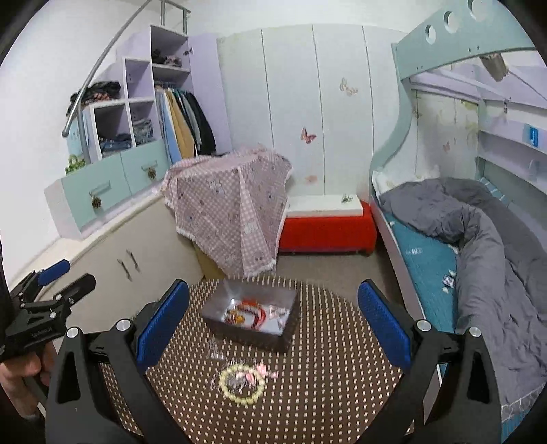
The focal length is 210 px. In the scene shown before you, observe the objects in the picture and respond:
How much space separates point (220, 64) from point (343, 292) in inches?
76.58

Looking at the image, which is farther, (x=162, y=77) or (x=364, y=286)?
(x=162, y=77)

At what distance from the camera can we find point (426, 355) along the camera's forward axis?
4.6 centimetres

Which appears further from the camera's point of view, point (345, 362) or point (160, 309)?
point (345, 362)

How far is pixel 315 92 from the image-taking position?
1335mm

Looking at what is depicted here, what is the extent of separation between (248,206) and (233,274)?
0.462m

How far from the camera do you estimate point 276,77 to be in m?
1.328

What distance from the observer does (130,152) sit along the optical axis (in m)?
0.888

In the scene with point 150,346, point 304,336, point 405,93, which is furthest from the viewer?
point 405,93

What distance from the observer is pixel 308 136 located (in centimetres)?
151.7

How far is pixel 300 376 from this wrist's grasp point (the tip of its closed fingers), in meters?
0.230

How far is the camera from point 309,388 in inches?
9.02

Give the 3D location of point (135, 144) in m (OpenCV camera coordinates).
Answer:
(-0.757, -0.430, 0.929)

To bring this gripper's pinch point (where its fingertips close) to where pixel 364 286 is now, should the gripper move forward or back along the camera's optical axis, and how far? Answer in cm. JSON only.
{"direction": "back", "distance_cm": 2.7}

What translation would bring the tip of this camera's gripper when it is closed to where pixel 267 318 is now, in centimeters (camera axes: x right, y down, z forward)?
(-1.0, 13.7, 22.8)

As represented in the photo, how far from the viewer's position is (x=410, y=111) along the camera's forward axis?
1.196m

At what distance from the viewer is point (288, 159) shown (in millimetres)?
1635

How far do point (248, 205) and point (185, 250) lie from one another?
1.801ft

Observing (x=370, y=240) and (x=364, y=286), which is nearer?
(x=364, y=286)

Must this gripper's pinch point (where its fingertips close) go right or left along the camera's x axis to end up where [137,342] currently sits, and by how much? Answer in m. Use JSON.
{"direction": "left", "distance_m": 0.052}

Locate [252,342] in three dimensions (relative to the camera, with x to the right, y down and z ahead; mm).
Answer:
(-31, 189, 294)

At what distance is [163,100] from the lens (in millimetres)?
1040

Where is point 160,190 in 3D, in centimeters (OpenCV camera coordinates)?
(-63.0, -18.0, 105.6)

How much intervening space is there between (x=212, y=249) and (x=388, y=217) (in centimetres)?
109.8

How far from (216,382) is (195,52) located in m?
1.969

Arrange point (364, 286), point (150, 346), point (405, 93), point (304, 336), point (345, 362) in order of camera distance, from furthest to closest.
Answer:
point (405, 93)
point (304, 336)
point (345, 362)
point (364, 286)
point (150, 346)

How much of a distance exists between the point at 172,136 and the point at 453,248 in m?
1.735
